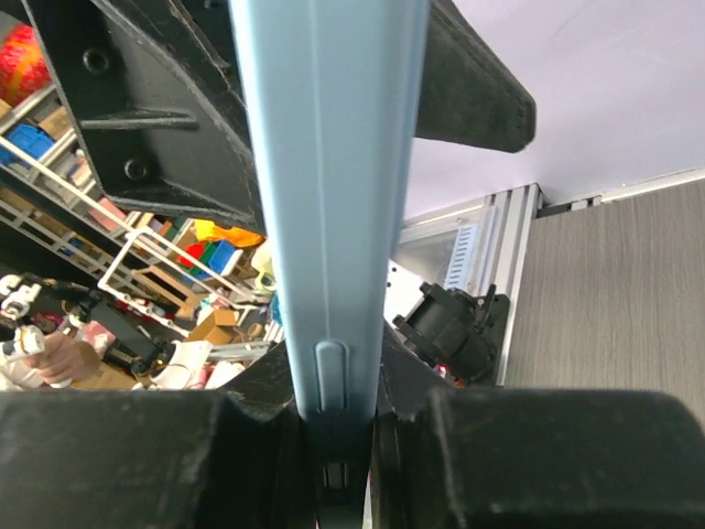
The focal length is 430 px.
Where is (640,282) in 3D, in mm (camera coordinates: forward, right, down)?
(481, 322, 21)

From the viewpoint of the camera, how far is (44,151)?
8.568ft

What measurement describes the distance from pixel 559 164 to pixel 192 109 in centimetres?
65.1

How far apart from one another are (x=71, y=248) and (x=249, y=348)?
270.3 cm

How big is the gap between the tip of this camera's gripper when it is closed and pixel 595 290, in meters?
0.47

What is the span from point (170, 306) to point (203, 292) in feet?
1.28

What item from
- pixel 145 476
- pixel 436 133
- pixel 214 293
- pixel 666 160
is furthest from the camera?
pixel 214 293

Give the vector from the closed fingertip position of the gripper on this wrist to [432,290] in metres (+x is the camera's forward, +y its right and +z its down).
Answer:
(0.323, 0.088, 0.011)

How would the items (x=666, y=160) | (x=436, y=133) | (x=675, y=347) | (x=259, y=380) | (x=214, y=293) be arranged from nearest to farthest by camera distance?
(x=259, y=380) → (x=436, y=133) → (x=675, y=347) → (x=666, y=160) → (x=214, y=293)

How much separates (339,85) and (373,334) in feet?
0.12

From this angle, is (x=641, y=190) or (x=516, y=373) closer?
(x=516, y=373)

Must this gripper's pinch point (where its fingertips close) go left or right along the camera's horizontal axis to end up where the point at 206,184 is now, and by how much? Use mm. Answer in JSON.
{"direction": "left", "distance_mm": 36}

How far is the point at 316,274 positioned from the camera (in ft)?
0.18

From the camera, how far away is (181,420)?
3.3 centimetres

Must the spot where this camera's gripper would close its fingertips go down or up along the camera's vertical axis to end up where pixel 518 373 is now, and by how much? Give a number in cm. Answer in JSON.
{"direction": "down", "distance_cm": 11.3}

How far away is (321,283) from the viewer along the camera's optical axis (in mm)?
57

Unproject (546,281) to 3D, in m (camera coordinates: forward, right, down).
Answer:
(0.567, 0.254, 0.023)

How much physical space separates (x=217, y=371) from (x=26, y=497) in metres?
1.00

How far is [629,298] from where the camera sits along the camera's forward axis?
1.573 feet

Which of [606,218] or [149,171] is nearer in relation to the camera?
[149,171]

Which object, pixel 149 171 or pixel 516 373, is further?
pixel 516 373

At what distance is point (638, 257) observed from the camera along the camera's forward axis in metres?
0.50

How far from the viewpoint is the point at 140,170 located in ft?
0.43

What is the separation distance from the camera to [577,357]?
47.8cm

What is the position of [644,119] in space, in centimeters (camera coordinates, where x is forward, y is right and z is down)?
(54.0, 36.8, -18.3)

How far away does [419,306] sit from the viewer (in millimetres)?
476

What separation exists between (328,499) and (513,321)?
51.9 cm
